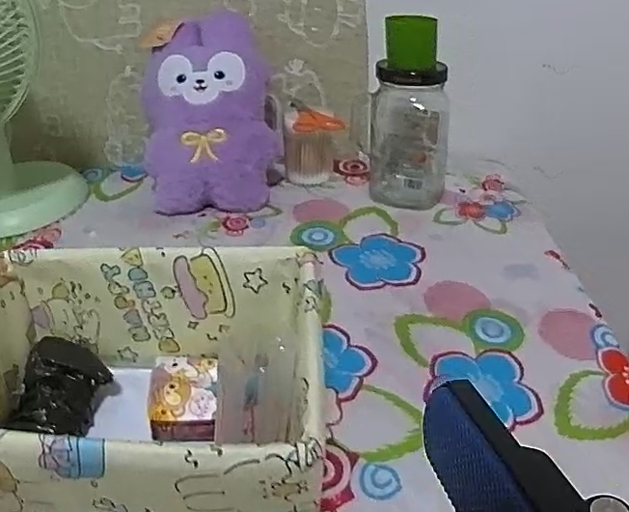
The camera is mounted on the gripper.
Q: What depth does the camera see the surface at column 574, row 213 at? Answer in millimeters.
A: 775 millimeters, roughly.
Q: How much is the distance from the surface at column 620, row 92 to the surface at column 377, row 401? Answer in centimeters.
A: Best guess: 57.5 centimeters.
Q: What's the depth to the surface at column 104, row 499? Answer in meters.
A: Somewhere near 0.221 meters.
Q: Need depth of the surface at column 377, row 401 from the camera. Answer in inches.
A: Estimated at 14.5 inches.
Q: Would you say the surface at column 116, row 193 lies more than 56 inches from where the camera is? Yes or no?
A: no
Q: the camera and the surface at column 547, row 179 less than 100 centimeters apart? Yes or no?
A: yes
